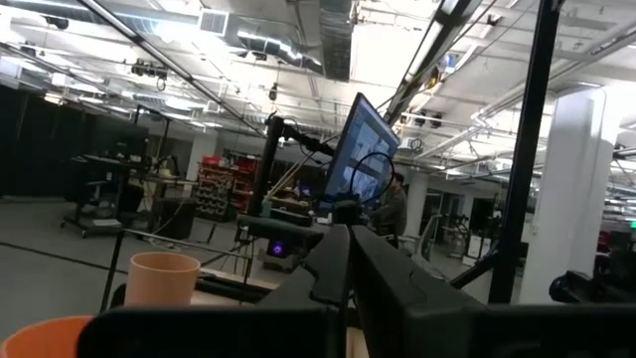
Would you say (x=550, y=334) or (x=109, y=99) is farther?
(x=109, y=99)

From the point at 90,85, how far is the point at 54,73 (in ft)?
1.473

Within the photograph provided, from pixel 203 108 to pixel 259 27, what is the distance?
171.8 cm

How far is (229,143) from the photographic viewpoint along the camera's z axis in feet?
15.758

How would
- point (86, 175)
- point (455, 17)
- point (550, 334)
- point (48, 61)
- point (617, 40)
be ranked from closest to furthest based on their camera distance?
point (550, 334) → point (455, 17) → point (617, 40) → point (86, 175) → point (48, 61)

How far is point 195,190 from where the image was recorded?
448.6 cm

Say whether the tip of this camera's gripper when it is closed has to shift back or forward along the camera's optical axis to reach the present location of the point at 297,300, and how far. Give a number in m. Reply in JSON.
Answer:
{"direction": "back", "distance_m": 0.051}

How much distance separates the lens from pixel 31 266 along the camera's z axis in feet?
7.358

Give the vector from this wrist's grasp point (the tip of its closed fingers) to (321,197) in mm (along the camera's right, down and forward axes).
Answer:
(-8, 35, 1033)

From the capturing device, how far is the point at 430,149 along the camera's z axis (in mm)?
4761

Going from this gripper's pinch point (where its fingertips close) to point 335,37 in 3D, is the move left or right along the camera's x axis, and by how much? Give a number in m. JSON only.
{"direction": "right", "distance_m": 0.138}

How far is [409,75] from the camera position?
11.731 feet

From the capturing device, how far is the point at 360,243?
0.294ft

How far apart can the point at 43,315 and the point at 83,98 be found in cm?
390.8

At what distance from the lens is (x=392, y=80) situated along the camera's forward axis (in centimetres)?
421.3

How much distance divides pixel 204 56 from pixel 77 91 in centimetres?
191.7

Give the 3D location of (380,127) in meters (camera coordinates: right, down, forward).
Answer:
(0.257, -0.236, 1.400)

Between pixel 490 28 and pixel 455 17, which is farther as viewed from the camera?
pixel 490 28

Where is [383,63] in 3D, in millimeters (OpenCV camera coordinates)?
(749, -1432, 3870)

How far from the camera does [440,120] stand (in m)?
4.548

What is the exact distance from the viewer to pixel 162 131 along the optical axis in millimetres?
4686

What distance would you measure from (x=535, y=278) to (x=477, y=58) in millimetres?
2485

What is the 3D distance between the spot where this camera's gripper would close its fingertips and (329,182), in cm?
104.0

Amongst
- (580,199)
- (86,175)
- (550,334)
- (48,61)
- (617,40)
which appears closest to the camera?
(550,334)

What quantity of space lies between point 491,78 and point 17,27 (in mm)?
6027

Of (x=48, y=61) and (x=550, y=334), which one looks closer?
(x=550, y=334)

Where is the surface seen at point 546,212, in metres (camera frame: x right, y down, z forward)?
(2.510, 0.337, 3.555)
